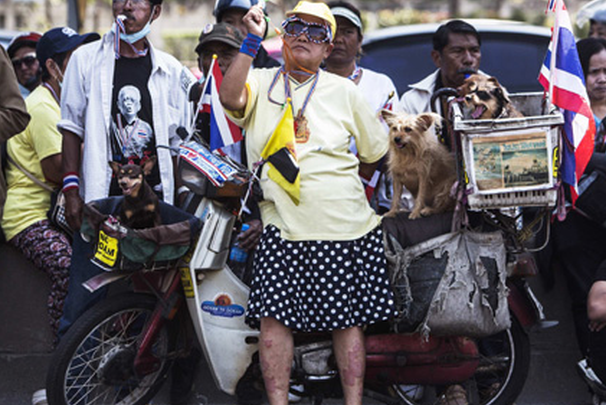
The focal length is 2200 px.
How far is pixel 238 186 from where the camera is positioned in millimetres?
10205

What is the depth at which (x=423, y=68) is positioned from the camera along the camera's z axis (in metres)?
17.3

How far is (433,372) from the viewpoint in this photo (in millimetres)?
10657

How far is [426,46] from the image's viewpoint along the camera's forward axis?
57.3 feet

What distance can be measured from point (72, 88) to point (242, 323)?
1.62 meters

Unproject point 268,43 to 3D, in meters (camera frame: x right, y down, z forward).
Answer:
(-0.29, -1.31, 18.17)

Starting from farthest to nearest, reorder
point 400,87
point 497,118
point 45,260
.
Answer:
point 400,87
point 45,260
point 497,118

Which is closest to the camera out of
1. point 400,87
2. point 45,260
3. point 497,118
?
point 497,118

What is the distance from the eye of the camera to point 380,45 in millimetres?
17698

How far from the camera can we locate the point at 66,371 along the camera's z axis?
399 inches

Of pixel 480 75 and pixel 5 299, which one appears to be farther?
pixel 5 299

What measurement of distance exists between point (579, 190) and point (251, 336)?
8.23ft

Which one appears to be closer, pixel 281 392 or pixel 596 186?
pixel 281 392

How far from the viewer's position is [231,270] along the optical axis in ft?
35.0

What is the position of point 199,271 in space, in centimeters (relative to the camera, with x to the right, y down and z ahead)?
(-49, 33, 1045)

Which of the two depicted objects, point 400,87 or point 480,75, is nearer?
point 480,75

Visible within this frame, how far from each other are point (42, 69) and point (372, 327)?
9.48 feet

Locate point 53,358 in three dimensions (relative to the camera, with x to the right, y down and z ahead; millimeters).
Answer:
(-1141, 712, 10088)

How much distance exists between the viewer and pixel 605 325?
10977 mm

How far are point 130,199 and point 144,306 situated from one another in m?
0.57

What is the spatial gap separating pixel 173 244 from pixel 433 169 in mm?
1327

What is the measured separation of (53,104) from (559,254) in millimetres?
2971

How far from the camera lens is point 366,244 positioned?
10.3 m
